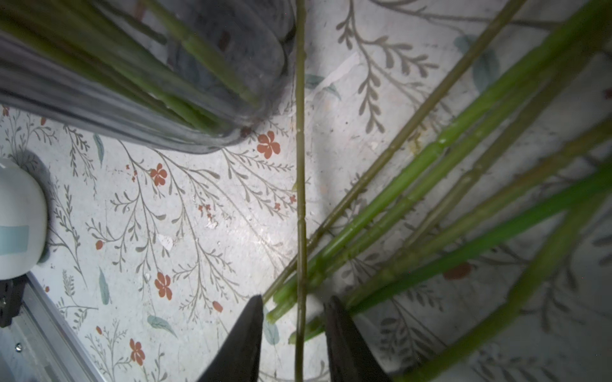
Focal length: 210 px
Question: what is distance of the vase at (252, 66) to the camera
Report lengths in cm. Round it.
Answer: ~8 cm.

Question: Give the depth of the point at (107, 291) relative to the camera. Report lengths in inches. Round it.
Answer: ~7 in.

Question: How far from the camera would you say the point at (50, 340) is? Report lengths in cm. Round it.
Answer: ~22 cm.

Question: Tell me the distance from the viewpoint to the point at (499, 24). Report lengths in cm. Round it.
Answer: ~8 cm.

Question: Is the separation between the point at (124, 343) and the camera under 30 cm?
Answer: Yep.

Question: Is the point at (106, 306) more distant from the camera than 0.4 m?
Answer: Nope.

